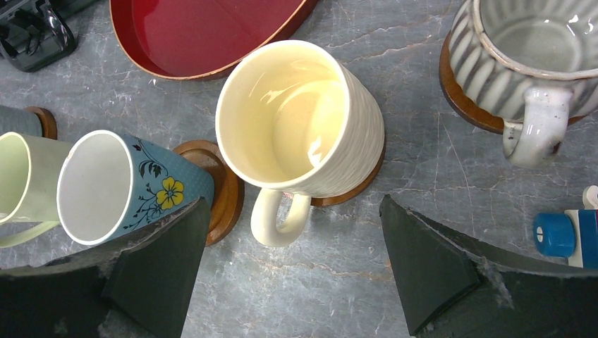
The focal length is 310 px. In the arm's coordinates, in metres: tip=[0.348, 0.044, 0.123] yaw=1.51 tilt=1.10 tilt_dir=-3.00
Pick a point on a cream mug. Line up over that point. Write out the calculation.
Cream mug: at (300, 123)
Where the gripper would land: (346, 211)
Gap right in the image ≈ -0.033 m
Gap up in the image ≈ 0.074 m
Image right, in the arm's axes = (cos(yaw), sin(yaw)) = (cos(1.51), sin(1.51)) = (0.061, 0.998)
Image up, in the arm's axes = (-sin(yaw), cos(yaw)) = (-0.998, 0.061)
Move = gap right × image right + gap up × image up = -0.033 × (0.061, 0.998) + 0.074 × (-0.998, 0.061) = (-0.076, -0.028) m
Target = tip + move = (0.348, 0.044) + (-0.076, -0.028) = (0.272, 0.016) m
Length of the move = √((-0.076)² + (-0.028)²) = 0.081 m
Lined up before the move (within 0.02 m)? 0.081 ≥ 0.02, so no
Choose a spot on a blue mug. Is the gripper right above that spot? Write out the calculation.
Blue mug: at (98, 201)
Where the gripper would land: (346, 211)
Gap right in the image ≈ -0.180 m
Gap up in the image ≈ 0.008 m
Image right, in the arm's axes = (cos(yaw), sin(yaw)) = (cos(1.51), sin(1.51)) = (0.061, 0.998)
Image up, in the arm's axes = (-sin(yaw), cos(yaw)) = (-0.998, 0.061)
Move = gap right × image right + gap up × image up = -0.180 × (0.061, 0.998) + 0.008 × (-0.998, 0.061) = (-0.019, -0.179) m
Target = tip + move = (0.348, 0.044) + (-0.019, -0.179) = (0.329, -0.135) m
Length of the move = √((-0.019)² + (-0.179)²) = 0.180 m
Lined up (within 0.02 m)? 0.180 ≥ 0.02, so no
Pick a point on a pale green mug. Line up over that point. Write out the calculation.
Pale green mug: at (34, 155)
Where the gripper would land: (346, 211)
Gap right in the image ≈ -0.266 m
Gap up in the image ≈ 0.052 m
Image right, in the arm's axes = (cos(yaw), sin(yaw)) = (cos(1.51), sin(1.51)) = (0.061, 0.998)
Image up, in the arm's axes = (-sin(yaw), cos(yaw)) = (-0.998, 0.061)
Move = gap right × image right + gap up × image up = -0.266 × (0.061, 0.998) + 0.052 × (-0.998, 0.061) = (-0.068, -0.262) m
Target = tip + move = (0.348, 0.044) + (-0.068, -0.262) = (0.280, -0.218) m
Length of the move = √((-0.068)² + (-0.262)²) = 0.271 m
Lined up before the move (within 0.02 m)? 0.271 ≥ 0.02, so no
